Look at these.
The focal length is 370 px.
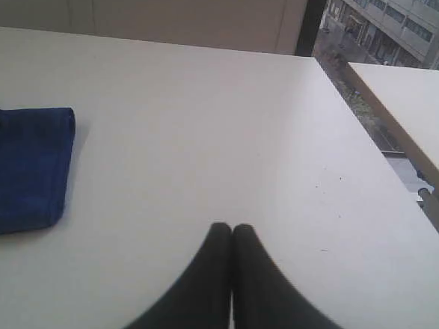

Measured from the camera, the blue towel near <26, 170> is 0.338 metres away.
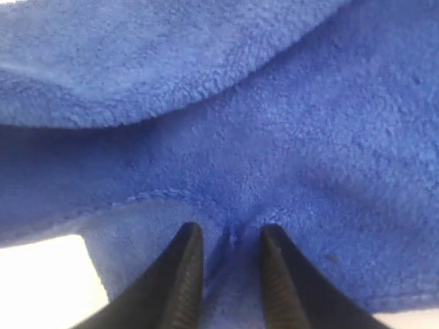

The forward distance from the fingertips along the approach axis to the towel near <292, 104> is 0.009 metres.
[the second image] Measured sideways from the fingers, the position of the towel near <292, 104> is 0.019 metres to the right.
